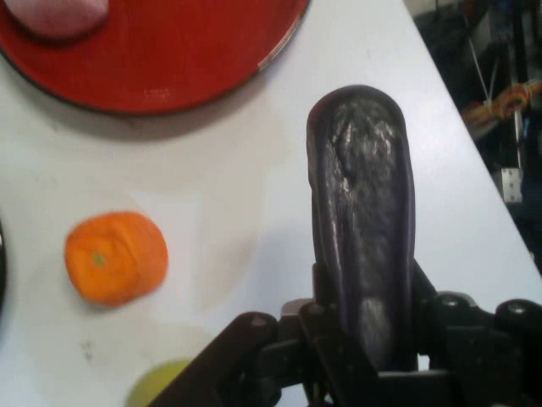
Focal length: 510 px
How far into the scene is the red plate, counting from the camera?
Options: 57.1cm | 37.1cm | 24.1cm | 87.9cm

37.1cm

More than 3cm wide: is that true of the orange toy?
Options: No | Yes

Yes

Camera-to-long dark eggplant at (360, 171) range?
Options: 9.1cm | 16.7cm

16.7cm

